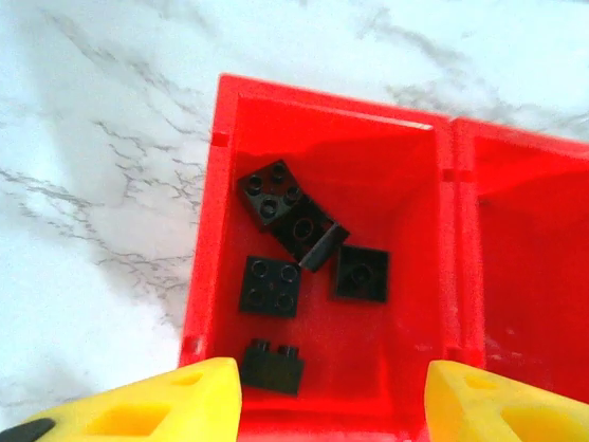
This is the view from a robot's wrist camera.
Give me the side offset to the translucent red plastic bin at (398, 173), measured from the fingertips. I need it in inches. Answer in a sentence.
The side offset from the fingertips to the translucent red plastic bin at (398, 173) works out to 1.4 in right.
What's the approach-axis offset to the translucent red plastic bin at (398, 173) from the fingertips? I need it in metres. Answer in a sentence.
The translucent red plastic bin at (398, 173) lies ahead of the gripper tips, along the gripper axis, by 0.169 m.
